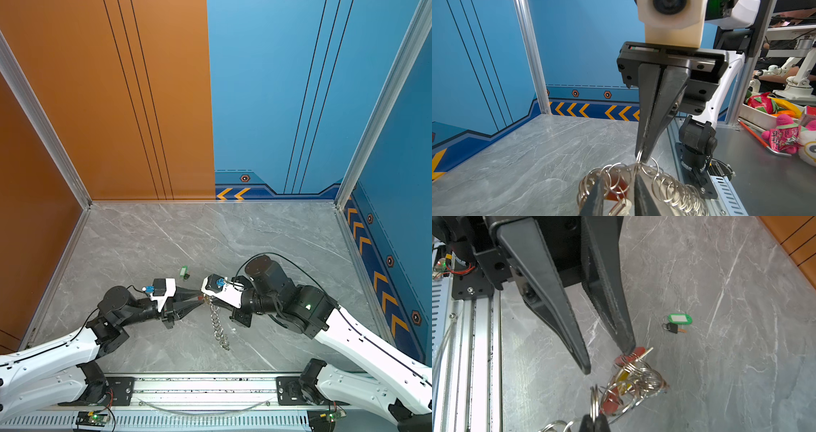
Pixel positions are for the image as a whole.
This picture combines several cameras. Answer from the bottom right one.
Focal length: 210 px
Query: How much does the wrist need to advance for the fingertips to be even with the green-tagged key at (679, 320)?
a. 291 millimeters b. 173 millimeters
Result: a.
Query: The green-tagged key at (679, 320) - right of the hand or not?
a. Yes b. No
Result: a.
